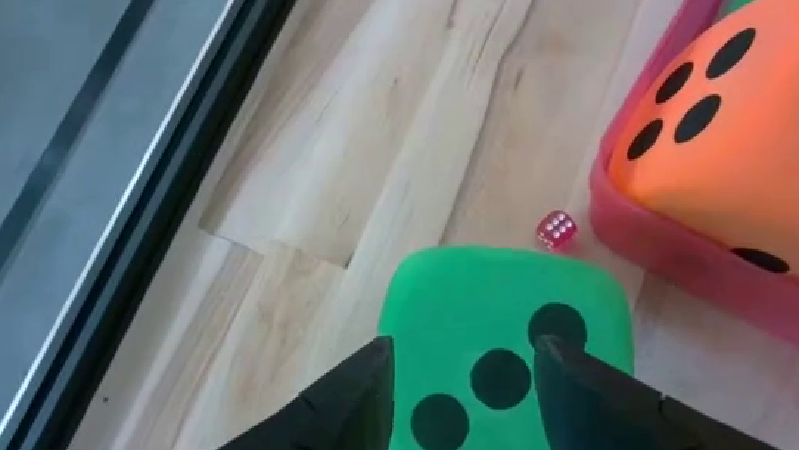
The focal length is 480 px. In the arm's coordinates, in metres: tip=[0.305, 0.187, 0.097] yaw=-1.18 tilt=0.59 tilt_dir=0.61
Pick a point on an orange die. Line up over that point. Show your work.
Orange die: pixel (752, 155)
Spot straight below the gripper: (474, 358)
Offset right in the picture ≈ 0.077 m
Offset up in the picture ≈ 0.054 m
Picture right, in the arm's axes = (cos(yaw), sin(yaw)) = (cos(-1.18), sin(-1.18)) = (0.381, -0.925)
Picture up, in the arm's axes = (-sin(yaw), cos(yaw)) = (0.925, 0.381)
Move = offset right * picture right + offset up * picture up = 0.077 * (0.381, -0.925) + 0.054 * (0.925, 0.381) = (0.079, -0.051) m
Goal = tip + move = (0.305, 0.187) + (0.079, -0.051) = (0.384, 0.136) m
Length of the move = sqrt(0.079^2 + (-0.051)^2) = 0.094 m
Lined up before the move (within 0.02 m)? 0.094 >= 0.02, so no
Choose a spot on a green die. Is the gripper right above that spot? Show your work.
Green die: pixel (476, 297)
Spot straight below the gripper: (474, 358)
Offset right in the picture ≈ 0.001 m
Offset up in the picture ≈ 0.018 m
Picture right, in the arm's axes = (cos(yaw), sin(yaw)) = (cos(-1.18), sin(-1.18)) = (0.381, -0.925)
Picture up, in the arm's axes = (-sin(yaw), cos(yaw)) = (0.925, 0.381)
Move = offset right * picture right + offset up * picture up = 0.001 * (0.381, -0.925) + 0.018 * (0.925, 0.381) = (0.017, 0.006) m
Goal = tip + move = (0.305, 0.187) + (0.017, 0.006) = (0.322, 0.193) m
Length of the move = sqrt(0.017^2 + 0.006^2) = 0.018 m
Lined up (within 0.02 m)? 0.018 < 0.02, so yes
